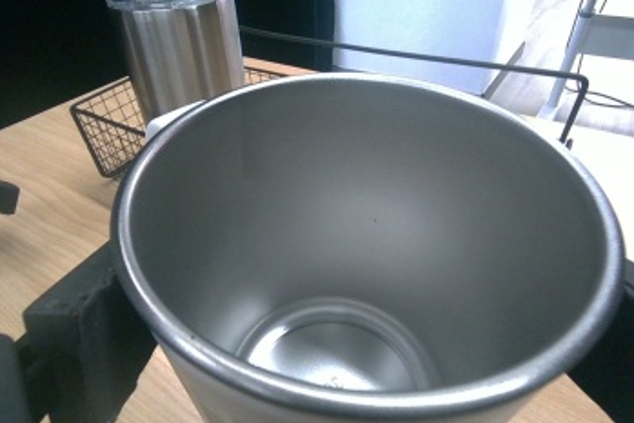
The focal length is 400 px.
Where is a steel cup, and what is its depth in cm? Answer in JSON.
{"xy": [371, 245], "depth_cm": 13.2}
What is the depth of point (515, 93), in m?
1.89
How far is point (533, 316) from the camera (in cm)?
8.2
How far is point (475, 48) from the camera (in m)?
1.63
